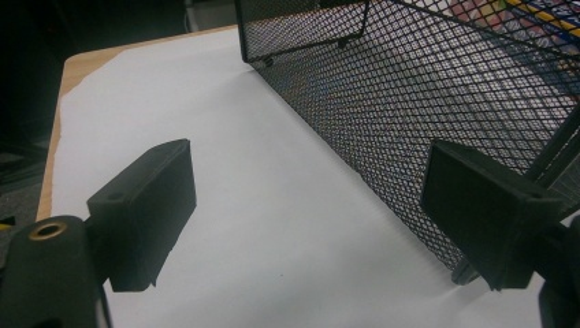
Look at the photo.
Operator: From where this photo was taken, how far away is the surface at 372,100?
Robot: 298 millimetres
Operator: If I'm looking through this camera, how far away is the surface at 106,37?
Robot: 1270 millimetres
Operator: Let me know the depth of the surface at 153,227.
Robot: 78 millimetres
Operator: How far would I have to move to get from the surface at 153,227 to the surface at 372,100 in a straight line?
Robot: 262 millimetres
Operator: Camera-to-surface at 152,241 range?
Robot: 78 millimetres
Operator: Say which is more distant from the camera: the surface at 110,164 or the surface at 18,51.
Robot: the surface at 18,51
Operator: Tell me how far into the scene the surface at 530,190 sits, measured from the camera.
Robot: 66 millimetres
